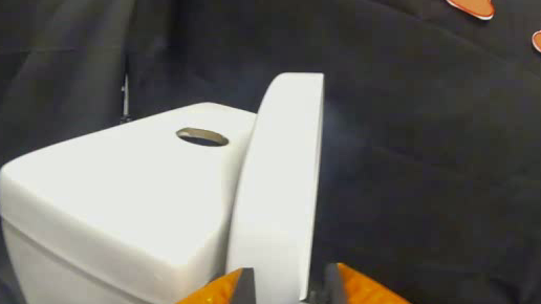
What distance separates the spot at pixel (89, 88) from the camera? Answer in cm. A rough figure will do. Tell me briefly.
The depth of the spot at pixel (89, 88) is 97 cm.
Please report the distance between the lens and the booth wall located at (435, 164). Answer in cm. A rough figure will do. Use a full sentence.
In this image, the depth of the booth wall located at (435, 164) is roughly 99 cm.
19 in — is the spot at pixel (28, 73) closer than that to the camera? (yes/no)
No.
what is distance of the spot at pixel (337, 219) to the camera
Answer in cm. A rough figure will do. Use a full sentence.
The distance from the camera to the spot at pixel (337, 219) is 113 cm.
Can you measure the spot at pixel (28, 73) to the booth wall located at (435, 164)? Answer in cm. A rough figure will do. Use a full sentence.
The booth wall located at (435, 164) lies at a distance from the spot at pixel (28, 73) of about 129 cm.
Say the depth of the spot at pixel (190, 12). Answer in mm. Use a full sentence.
In camera coordinates, the spot at pixel (190, 12) has a depth of 1037 mm.
